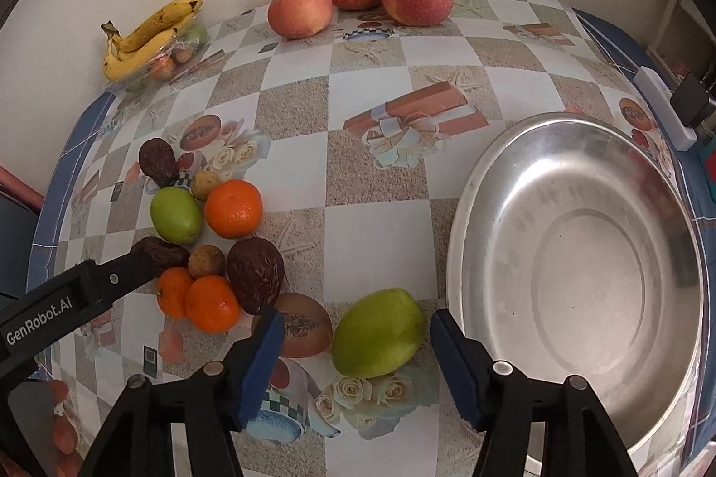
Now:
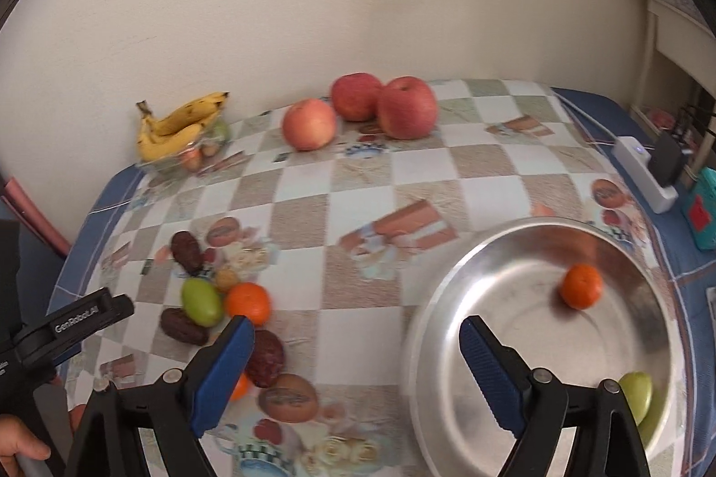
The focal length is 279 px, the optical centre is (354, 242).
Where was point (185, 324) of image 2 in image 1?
[160, 248]
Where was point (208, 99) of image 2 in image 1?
[181, 1]
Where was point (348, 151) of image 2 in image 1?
[349, 35]
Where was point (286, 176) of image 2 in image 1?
[274, 64]
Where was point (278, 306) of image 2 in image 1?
[270, 207]
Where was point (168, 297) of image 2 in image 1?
[140, 219]
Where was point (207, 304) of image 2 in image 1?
[183, 216]
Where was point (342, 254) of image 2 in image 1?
[349, 139]
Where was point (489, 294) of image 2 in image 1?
[530, 191]
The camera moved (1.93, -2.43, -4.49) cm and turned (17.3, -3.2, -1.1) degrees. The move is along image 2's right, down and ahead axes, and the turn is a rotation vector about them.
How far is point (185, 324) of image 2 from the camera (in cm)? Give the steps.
In image 1: (160, 248)
Lens distortion: too large to triangulate
Depth by eye ≈ 21.5 cm
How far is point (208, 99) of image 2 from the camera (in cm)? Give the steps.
In image 1: (181, 1)
Lens distortion: too large to triangulate
Depth by eye ≈ 34.5 cm
